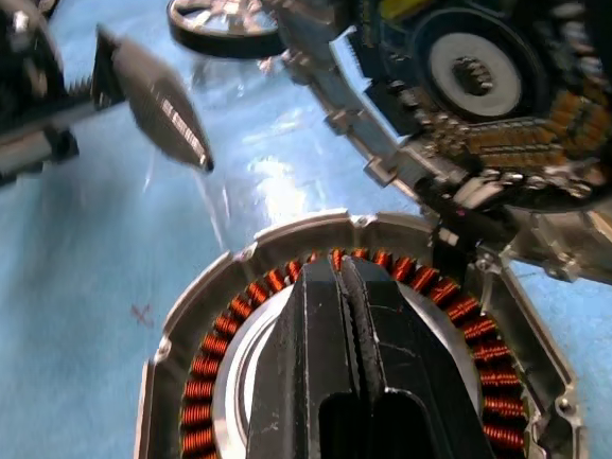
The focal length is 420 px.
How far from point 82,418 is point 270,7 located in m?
0.137

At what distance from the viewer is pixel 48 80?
0.468 feet

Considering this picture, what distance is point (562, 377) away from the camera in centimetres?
8.6

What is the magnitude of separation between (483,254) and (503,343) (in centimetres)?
2.1

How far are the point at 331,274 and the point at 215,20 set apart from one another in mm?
225

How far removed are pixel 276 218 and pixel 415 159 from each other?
0.283 feet

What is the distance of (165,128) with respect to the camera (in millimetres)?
117

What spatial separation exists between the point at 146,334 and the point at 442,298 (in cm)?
10.5

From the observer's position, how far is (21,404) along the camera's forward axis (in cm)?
14.4

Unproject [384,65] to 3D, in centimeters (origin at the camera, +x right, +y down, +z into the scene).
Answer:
(1.6, -3.3, 8.6)

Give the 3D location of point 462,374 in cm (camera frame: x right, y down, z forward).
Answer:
(3.6, 3.3, 9.7)

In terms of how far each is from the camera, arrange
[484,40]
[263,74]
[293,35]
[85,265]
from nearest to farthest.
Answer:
[484,40], [293,35], [85,265], [263,74]

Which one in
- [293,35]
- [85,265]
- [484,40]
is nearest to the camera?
[484,40]

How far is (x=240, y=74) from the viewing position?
0.849 feet

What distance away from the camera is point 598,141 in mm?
63

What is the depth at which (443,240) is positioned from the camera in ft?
0.360

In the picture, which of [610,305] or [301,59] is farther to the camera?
[610,305]

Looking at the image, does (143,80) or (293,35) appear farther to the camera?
(143,80)

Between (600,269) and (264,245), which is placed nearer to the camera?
(600,269)

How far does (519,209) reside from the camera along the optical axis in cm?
8.3

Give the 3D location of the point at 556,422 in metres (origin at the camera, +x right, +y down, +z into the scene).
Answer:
(0.050, 0.038, 0.085)

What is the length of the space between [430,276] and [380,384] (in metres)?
0.058

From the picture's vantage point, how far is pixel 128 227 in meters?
0.192
